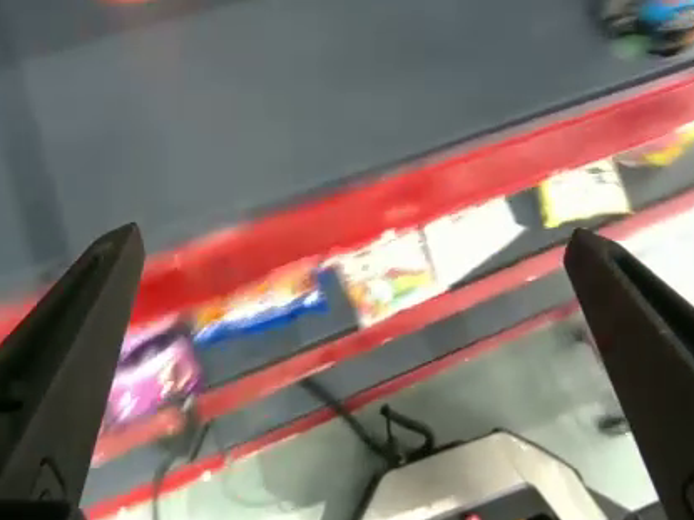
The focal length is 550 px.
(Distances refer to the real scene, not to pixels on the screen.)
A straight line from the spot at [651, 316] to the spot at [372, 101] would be 23.9 cm long.
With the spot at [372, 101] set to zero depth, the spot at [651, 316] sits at -21.3 cm.
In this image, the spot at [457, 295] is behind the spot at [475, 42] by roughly 39.5 cm.
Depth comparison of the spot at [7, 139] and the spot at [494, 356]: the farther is the spot at [494, 356].
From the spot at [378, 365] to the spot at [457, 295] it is 37.6 cm.
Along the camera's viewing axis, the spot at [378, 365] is 106.6 cm out.
